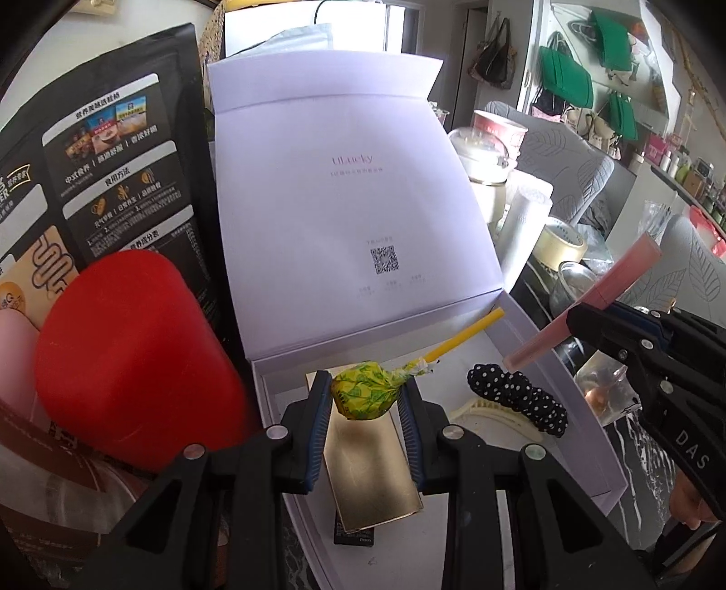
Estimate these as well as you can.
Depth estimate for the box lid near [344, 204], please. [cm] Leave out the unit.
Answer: 20.0
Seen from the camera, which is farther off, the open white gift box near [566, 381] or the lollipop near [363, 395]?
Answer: open white gift box
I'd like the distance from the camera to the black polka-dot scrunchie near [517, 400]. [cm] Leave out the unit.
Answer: 17.9
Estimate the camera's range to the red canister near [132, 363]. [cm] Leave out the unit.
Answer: 7.3
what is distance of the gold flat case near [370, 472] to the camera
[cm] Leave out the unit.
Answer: 13.1
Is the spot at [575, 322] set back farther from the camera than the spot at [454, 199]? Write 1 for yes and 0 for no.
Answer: 0
